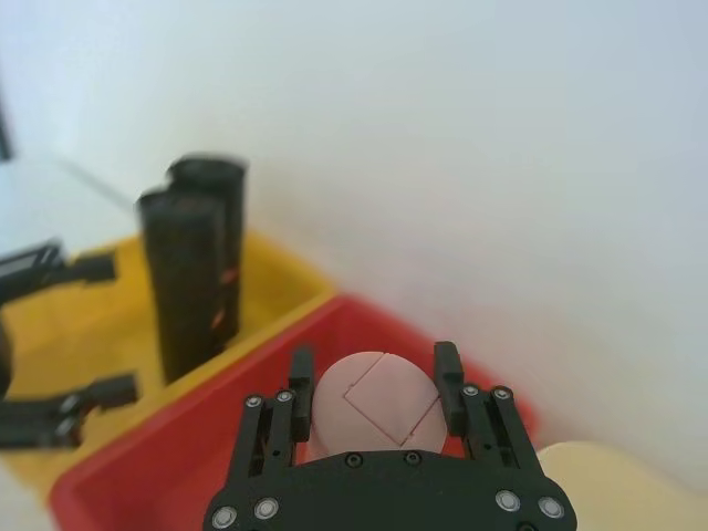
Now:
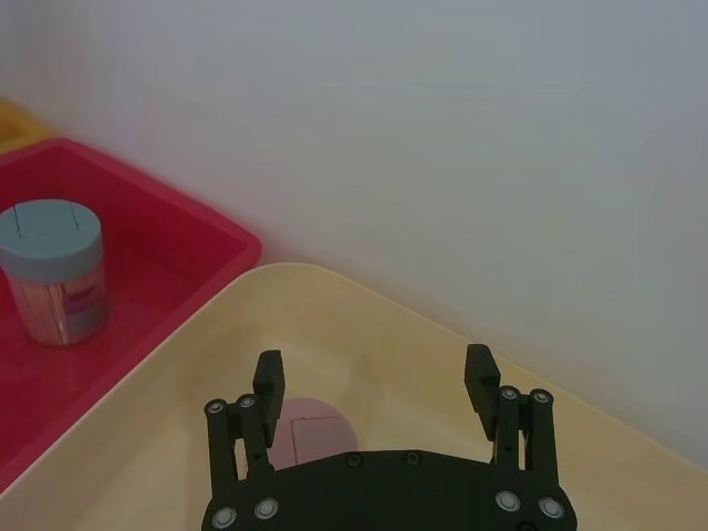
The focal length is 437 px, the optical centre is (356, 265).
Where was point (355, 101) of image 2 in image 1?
[657, 302]
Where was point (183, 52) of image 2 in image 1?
[467, 242]
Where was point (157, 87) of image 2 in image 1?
[434, 267]
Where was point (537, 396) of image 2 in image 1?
on the gripper
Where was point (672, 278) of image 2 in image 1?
out of view
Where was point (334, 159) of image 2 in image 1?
[620, 349]
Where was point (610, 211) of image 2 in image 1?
out of view
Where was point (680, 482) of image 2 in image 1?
out of view
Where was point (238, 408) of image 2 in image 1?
on the gripper
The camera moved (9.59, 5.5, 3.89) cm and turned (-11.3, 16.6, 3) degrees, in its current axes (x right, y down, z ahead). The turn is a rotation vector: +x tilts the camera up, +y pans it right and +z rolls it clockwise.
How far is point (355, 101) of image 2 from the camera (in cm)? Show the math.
In image 1: (657, 302)
Lens distortion: small
Without the rotation = (657, 302) rotated by (11.3, -16.6, -3) degrees = (498, 205)
Disparity in x = 498 - 355 = 143 px
Pixels from centre = 498 - 356 = 142 px
Depth = (focal length * move right - pixels from centre * move ahead) / disparity = (437 * 9.59 - 142 * 3.89) / 143 = (4190.83 - 552.38) / 143 = 3638.45 / 143 = 25.4 cm
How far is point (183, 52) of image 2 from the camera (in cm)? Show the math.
In image 1: (467, 242)
Lens distortion: small
Without the rotation = (467, 242) rotated by (11.3, -16.6, -3) degrees = (335, 152)
Disparity in x = 335 - 183 = 152 px
Pixels from centre = 335 - 356 = -21 px
Depth = (focal length * move right - pixels from centre * move ahead) / disparity = (437 * 9.59 - (-21) * 3.89) / 152 = (4190.83 - (-81.69)) / 152 = 4272.52 / 152 = 28.1 cm
